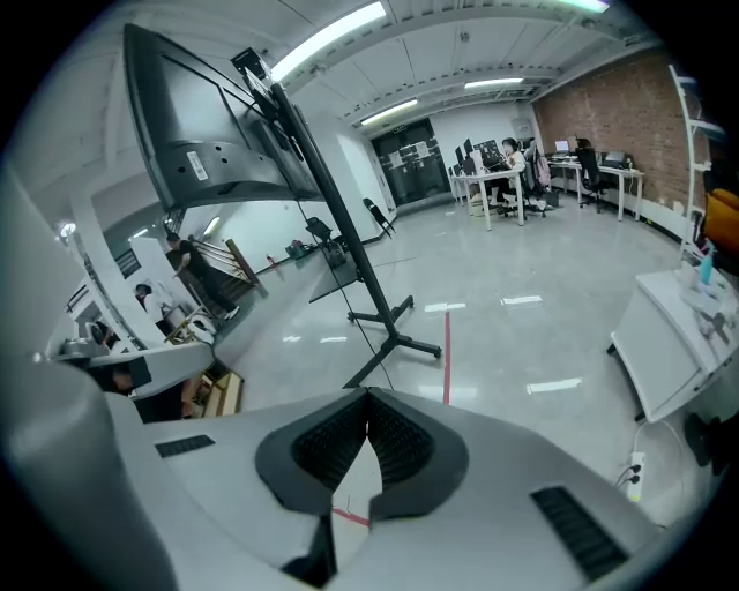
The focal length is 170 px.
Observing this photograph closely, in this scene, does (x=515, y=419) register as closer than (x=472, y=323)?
Yes

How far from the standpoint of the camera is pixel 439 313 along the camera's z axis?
1227mm

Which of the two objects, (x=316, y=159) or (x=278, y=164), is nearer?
(x=278, y=164)

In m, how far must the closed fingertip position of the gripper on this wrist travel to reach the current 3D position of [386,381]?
0.935

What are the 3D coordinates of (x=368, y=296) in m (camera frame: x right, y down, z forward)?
(-0.013, -0.064, 1.834)

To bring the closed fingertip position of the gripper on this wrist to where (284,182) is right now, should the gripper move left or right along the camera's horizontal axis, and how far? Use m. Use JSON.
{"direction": "left", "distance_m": 0.236}

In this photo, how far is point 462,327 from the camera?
1040mm

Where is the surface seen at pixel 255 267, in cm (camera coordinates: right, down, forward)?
(-382.2, -117.1, 514.3)

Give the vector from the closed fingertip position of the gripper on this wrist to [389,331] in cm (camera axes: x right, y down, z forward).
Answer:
(12.0, 11.9, 88.4)

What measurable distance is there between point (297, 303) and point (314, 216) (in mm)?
2339

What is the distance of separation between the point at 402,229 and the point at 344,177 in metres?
1.684

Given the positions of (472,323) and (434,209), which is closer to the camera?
(472,323)

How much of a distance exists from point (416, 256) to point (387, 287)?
730mm

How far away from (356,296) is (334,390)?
112.2 cm

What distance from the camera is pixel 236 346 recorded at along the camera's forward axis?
1825mm

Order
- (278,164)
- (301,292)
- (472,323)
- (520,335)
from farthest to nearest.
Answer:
(301,292)
(472,323)
(520,335)
(278,164)

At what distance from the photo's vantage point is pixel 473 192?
2818 mm

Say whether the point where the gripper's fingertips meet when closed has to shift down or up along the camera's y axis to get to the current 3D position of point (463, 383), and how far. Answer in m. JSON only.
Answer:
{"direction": "down", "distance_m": 0.353}

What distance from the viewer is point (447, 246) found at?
84.11 inches

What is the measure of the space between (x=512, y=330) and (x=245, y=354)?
8.518 ft

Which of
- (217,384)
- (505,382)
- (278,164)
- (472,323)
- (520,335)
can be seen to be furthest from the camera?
(217,384)

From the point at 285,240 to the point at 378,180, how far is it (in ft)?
10.448

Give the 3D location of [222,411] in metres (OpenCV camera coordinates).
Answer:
(-1.128, 0.835, 0.950)

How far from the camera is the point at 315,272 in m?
3.281

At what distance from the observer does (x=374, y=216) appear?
3.301 metres

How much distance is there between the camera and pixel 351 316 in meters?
1.490

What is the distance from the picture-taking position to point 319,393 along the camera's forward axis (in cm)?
103.5
